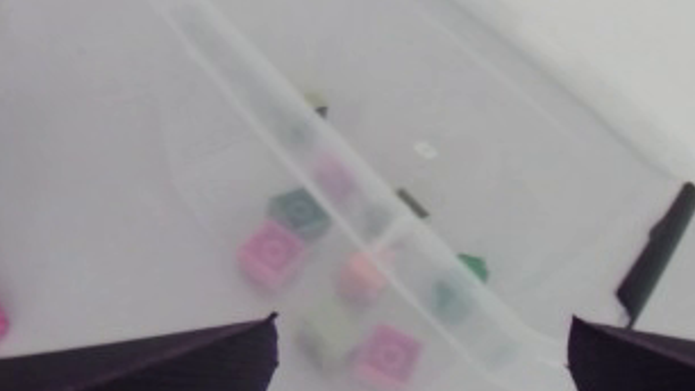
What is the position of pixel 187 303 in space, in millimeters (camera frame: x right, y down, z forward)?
(-99, 65, 301)

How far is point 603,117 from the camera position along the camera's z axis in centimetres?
26.2

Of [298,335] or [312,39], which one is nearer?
[298,335]

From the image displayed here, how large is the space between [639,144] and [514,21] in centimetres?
10.3

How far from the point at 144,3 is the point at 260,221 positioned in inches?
11.66

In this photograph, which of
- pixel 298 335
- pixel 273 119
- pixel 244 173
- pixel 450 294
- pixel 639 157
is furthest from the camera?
pixel 244 173

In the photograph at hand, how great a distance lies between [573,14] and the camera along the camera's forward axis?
21.91 inches

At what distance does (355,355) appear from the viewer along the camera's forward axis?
306mm

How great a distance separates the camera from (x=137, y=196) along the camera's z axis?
1.113ft

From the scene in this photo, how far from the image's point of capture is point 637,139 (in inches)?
9.88

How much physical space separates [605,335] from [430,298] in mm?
69

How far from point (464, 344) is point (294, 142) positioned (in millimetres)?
83

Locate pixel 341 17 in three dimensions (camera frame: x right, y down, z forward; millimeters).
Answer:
(-7, -134, 373)

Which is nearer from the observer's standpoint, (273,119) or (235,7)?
(273,119)

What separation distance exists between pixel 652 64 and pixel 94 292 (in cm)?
59.2

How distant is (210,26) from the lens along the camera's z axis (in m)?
0.189

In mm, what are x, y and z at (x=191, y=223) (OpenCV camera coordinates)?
(-105, 19, 337)

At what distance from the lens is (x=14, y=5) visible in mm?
435

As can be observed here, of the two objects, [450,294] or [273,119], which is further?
[273,119]

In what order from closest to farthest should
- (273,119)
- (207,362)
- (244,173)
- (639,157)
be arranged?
(207,362) < (273,119) < (639,157) < (244,173)

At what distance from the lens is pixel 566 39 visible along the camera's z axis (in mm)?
577

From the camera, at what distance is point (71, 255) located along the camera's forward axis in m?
0.296

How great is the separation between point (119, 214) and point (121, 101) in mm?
114
